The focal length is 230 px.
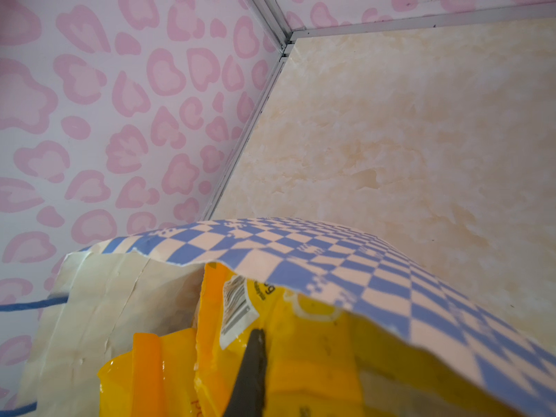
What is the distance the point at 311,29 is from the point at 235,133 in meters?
0.263

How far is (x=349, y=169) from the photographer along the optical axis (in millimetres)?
356

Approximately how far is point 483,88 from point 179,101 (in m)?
0.471

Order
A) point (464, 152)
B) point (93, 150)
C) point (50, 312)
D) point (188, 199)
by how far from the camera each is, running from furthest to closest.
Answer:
1. point (188, 199)
2. point (93, 150)
3. point (464, 152)
4. point (50, 312)

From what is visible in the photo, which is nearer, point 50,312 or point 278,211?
point 50,312

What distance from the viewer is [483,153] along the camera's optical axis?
0.276 metres

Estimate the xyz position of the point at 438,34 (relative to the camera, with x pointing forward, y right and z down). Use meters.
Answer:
(0.338, 0.219, -0.224)

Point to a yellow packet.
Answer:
(311, 346)

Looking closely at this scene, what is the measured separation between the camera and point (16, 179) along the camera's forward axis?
12.74 inches

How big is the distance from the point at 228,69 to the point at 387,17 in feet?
1.002

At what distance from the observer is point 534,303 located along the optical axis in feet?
0.741

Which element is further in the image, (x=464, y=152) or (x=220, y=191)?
(x=220, y=191)

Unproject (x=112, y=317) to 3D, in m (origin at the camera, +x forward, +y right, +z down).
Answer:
(0.168, -0.126, 0.077)

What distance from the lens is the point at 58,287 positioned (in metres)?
0.137

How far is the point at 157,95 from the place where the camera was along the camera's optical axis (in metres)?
0.419

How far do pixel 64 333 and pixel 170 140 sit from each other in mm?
387

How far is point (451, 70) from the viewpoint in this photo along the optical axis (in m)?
0.317

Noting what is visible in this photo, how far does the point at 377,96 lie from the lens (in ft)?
1.193
